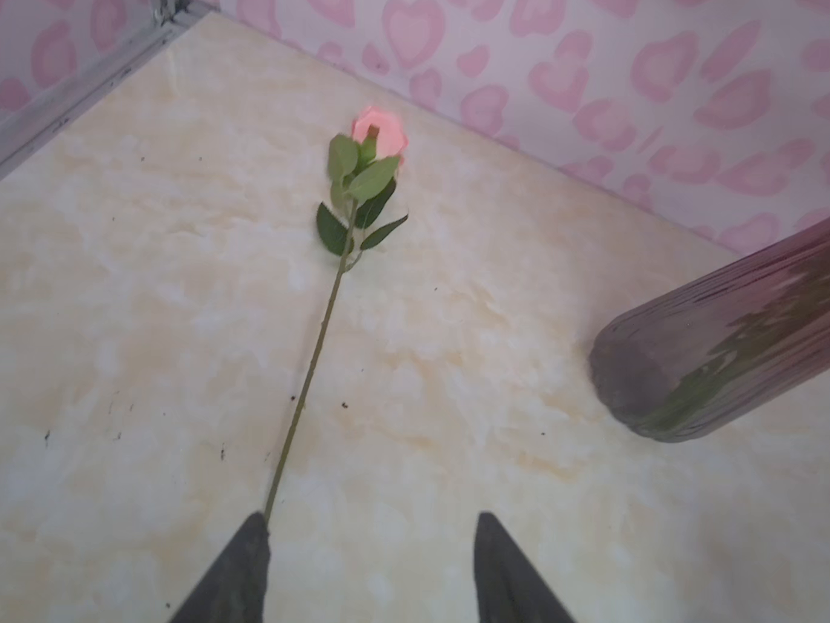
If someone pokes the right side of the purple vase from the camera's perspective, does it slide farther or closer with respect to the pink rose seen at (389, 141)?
Closer

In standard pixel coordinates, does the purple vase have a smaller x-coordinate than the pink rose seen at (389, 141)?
No

